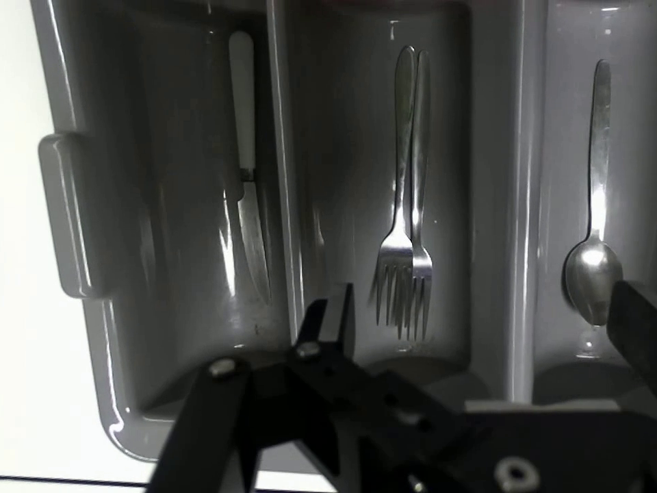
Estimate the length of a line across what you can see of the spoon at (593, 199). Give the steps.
Physical span ≈ 16.1 cm
Edges: (593, 90), (593, 324)
Span in pixels = 324 - 90 = 234 px
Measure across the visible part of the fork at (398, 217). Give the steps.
Physical span ≈ 19.2 cm
Edges: (389, 322), (414, 58)
Span in pixels = √((414 - 389)² + (322 - 58)²) = 265 px
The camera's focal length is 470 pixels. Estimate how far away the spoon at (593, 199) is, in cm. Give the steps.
Distance = focal length × physical span / span in pixels = 470 × 16.1 / 234 = 32.3 cm
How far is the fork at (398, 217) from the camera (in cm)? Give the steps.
Distance = focal length × physical span / span in pixels = 470 × 19.2 / 265 = 34.1 cm
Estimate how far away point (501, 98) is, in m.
0.255
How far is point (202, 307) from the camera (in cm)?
36.1
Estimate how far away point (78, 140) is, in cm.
26.2
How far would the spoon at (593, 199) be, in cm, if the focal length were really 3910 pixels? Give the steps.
Distance = focal length × physical span / span in pixels = 3910 × 16.1 / 234 = 269.0 cm
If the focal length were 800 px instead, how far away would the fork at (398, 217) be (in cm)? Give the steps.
Distance = focal length × physical span / span in pixels = 800 × 19.2 / 265 = 58.0 cm
